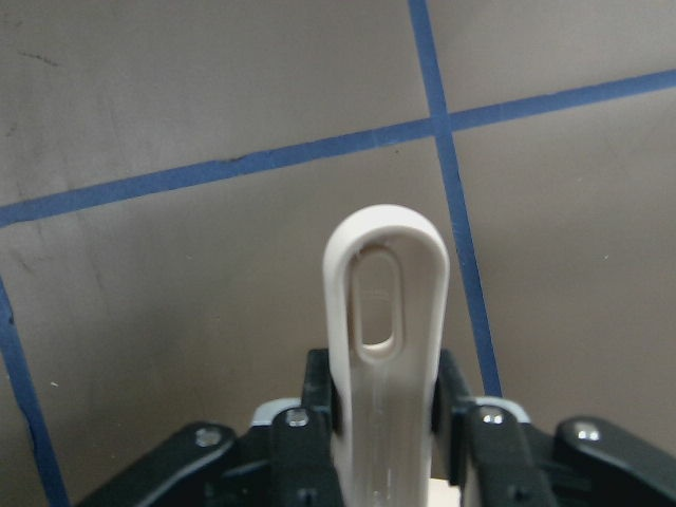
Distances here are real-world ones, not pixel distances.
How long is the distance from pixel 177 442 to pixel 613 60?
0.289 m

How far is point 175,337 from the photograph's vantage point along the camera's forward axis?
25.3 cm

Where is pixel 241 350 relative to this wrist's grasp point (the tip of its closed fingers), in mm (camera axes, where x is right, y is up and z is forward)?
(-66, -13, 99)

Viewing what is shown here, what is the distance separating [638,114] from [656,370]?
0.149 meters

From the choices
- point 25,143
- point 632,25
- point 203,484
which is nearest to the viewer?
point 203,484

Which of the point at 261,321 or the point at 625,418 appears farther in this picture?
the point at 625,418

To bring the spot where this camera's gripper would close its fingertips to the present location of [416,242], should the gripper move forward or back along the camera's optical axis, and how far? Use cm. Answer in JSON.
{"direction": "back", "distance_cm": 3.3}

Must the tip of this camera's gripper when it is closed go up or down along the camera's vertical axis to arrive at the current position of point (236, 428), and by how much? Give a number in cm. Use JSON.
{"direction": "down", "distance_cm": 5.4}

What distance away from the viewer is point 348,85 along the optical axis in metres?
0.255

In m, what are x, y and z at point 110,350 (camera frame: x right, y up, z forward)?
(-0.119, -0.050, 0.249)

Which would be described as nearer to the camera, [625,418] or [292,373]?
[292,373]

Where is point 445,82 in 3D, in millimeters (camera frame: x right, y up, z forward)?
(52, 90, 261)

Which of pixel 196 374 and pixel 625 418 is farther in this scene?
pixel 625 418

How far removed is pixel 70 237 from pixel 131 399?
3.45 inches

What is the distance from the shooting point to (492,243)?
27.1 cm

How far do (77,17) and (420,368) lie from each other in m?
0.229

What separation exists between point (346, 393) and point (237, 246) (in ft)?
0.440

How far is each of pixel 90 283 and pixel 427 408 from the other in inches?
7.24

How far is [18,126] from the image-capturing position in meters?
0.236

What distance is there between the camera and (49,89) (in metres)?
0.236

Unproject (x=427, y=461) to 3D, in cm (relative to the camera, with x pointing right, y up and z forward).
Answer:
(2.5, -6.5, 15.4)

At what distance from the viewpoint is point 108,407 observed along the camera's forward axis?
0.251m

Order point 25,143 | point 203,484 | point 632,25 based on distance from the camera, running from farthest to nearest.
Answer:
point 632,25 → point 25,143 → point 203,484

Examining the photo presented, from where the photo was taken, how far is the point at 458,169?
266 millimetres

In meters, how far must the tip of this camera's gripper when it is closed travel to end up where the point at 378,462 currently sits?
0.029

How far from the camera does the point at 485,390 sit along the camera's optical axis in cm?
27.8

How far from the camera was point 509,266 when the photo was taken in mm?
274
